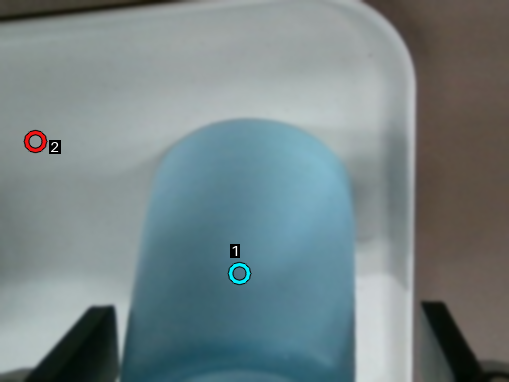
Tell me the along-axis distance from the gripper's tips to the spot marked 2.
1.4 cm forward.

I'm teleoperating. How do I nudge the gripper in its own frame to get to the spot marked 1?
The move is 0.5 cm left, 2.7 cm up and 3.4 cm back.

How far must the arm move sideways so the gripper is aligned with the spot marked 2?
I'd say 8.1 cm left.

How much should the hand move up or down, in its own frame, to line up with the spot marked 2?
Moving 5.4 cm up aligns it.

